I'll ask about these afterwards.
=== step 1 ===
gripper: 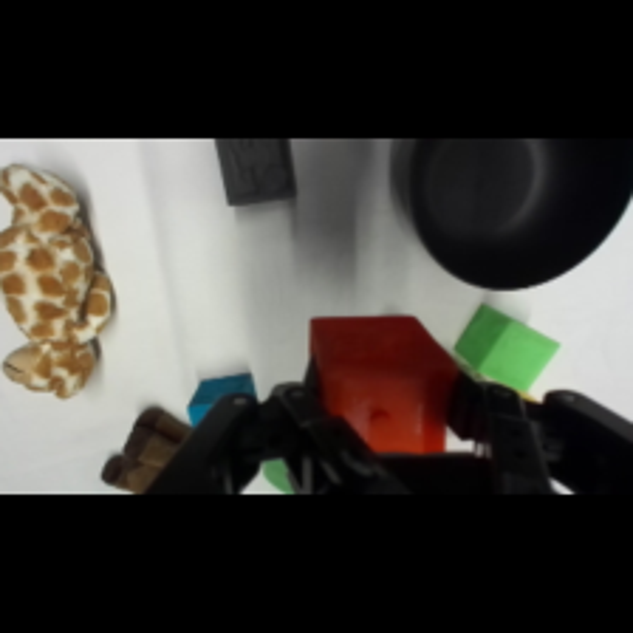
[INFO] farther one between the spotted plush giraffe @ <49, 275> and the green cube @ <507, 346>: the green cube
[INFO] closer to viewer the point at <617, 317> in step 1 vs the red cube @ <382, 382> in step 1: the red cube @ <382, 382> in step 1
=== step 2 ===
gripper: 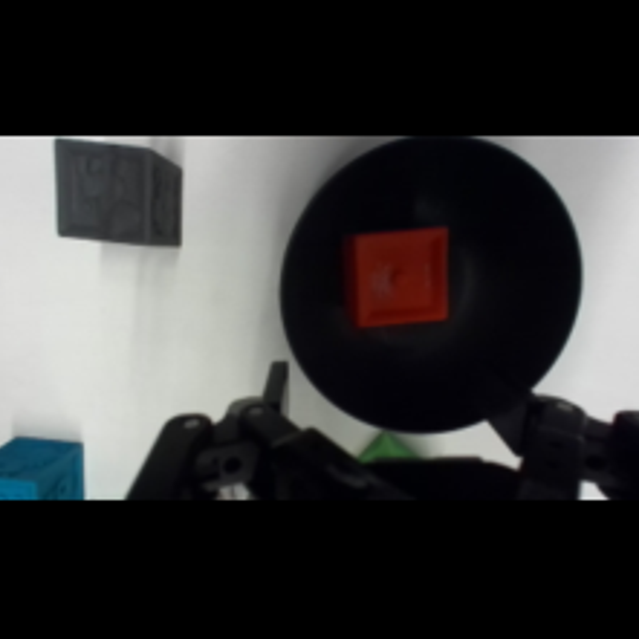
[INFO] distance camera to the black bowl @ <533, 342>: 225 mm
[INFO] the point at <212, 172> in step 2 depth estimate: 249 mm
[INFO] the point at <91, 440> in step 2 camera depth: 287 mm
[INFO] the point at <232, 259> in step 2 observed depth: 261 mm
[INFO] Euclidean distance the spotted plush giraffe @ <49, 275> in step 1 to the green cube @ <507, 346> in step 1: 385 mm
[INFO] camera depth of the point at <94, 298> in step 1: 307 mm
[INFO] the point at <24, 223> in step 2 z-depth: 256 mm
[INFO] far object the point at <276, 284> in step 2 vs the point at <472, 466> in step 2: the point at <276, 284> in step 2
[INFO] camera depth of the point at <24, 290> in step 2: 265 mm
